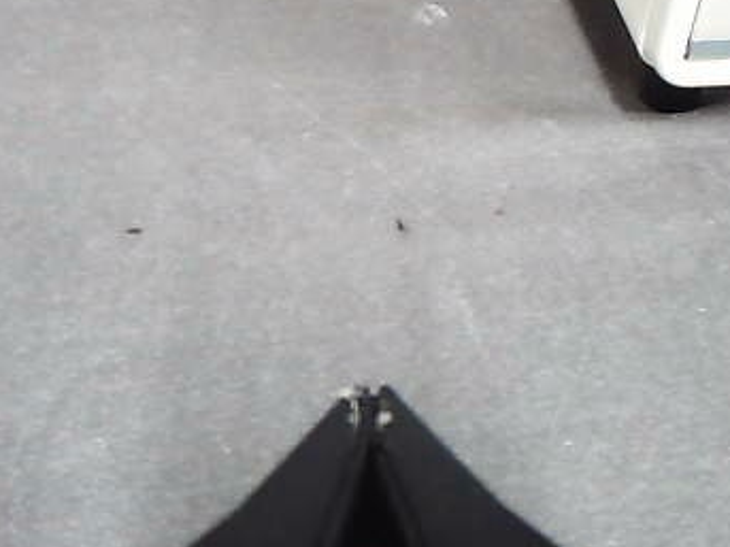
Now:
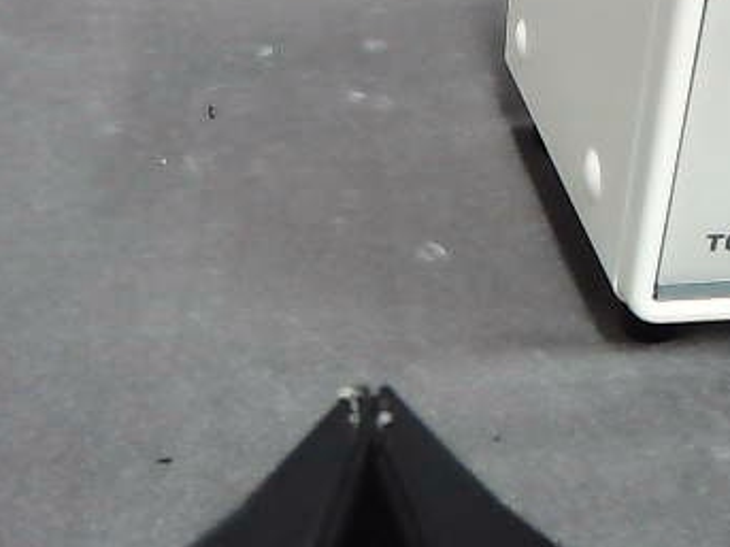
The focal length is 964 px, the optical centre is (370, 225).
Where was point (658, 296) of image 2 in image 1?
[690, 55]
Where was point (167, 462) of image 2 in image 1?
[136, 233]
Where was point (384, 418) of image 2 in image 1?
on the gripper
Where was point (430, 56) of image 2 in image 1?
out of view
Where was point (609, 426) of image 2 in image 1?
[623, 200]
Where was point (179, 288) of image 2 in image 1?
[148, 48]
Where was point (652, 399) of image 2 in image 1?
[671, 172]
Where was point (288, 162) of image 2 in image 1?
out of view
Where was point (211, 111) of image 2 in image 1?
out of view
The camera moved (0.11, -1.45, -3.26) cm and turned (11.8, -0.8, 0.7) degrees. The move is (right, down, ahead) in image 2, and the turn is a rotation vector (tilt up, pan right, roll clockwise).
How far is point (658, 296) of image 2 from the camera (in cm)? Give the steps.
Same point in image 1: (690, 55)
Lens distortion: small
Corrected for the turn = (690, 55) rotated by (-11.8, 0.8, -0.7) degrees = (699, 251)
Disparity in y = 251 - 296 = -45 px
Pixels from centre = 251 - 225 = 26 px
Depth = (focal length * move down - pixels from centre * move ahead) / disparity = (964 * (-1.45) - 26 * (-3.26)) / (-45) = (-1397.8 - (-84.76)) / (-45) = -1313.04 / (-45) = 29.2 cm
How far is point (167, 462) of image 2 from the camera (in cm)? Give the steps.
Same point in image 1: (136, 233)
Lens distortion: small
Corrected for the turn = (136, 233) rotated by (-11.8, 0.8, -0.7) degrees = (146, 437)
Disparity in y = 437 - 462 = -25 px
Pixels from centre = 437 - 225 = 212 px
Depth = (focal length * move down - pixels from centre * move ahead) / disparity = (964 * (-1.45) - 212 * (-3.26)) / (-25) = (-1397.8 - (-691.12)) / (-25) = -706.68 / (-25) = 28.3 cm
